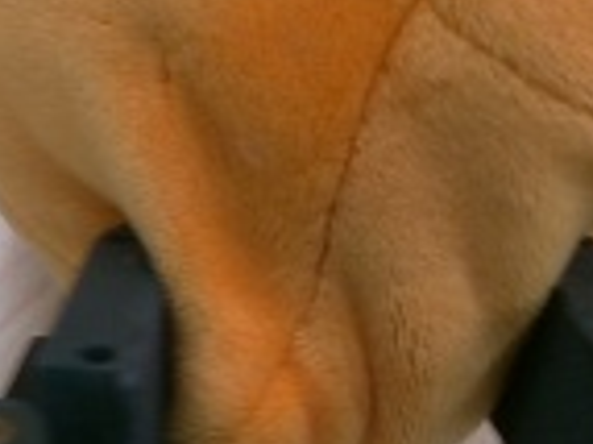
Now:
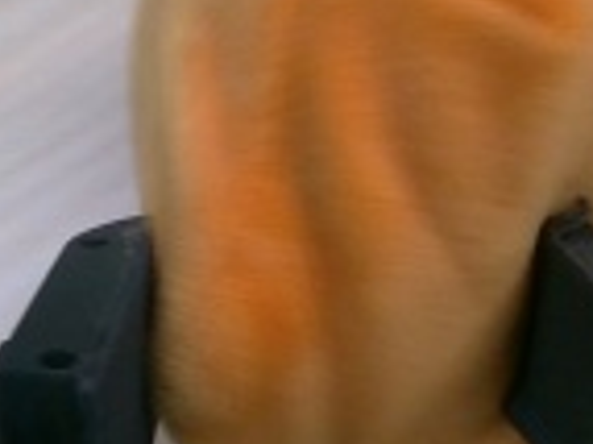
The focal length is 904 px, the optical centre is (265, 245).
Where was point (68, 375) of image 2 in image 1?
on the gripper
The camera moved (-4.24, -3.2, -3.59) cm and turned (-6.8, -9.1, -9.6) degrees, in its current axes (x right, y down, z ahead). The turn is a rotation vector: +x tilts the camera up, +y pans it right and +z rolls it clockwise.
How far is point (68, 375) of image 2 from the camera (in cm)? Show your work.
Same point in image 1: it moves with the camera, so can't triangulate
Estimated depth ≈ 7.2 cm
